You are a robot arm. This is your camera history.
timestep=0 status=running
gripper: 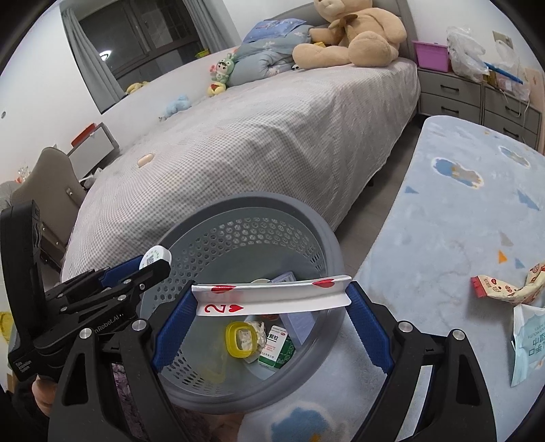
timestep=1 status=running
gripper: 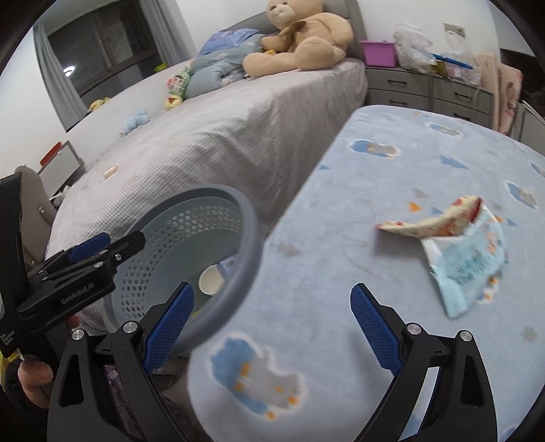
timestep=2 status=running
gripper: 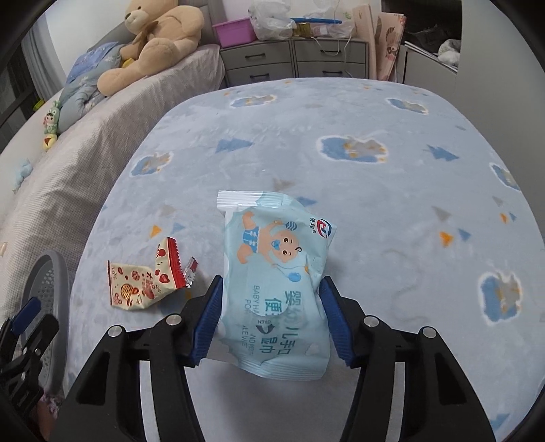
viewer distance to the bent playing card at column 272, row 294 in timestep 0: 104 millimetres.
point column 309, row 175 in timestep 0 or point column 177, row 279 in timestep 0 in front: Point column 177, row 279 in timestep 0.
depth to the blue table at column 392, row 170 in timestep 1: 251 millimetres.
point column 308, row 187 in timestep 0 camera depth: 493 millimetres.
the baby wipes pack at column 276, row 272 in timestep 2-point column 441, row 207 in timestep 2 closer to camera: The baby wipes pack at column 276, row 272 in timestep 2.
